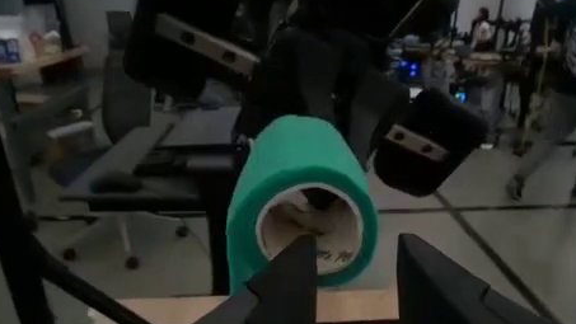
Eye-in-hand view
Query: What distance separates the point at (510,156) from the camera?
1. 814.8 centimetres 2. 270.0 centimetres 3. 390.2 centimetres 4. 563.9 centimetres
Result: 3
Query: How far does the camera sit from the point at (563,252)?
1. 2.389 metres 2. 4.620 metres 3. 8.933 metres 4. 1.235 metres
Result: 1
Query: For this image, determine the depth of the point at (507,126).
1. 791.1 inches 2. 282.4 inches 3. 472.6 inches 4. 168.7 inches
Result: 4
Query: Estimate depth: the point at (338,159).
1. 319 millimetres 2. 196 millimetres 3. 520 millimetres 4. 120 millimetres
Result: 4
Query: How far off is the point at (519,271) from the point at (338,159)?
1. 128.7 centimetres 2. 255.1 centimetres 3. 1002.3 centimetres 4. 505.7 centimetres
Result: 2
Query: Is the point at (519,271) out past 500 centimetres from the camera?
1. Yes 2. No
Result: 2
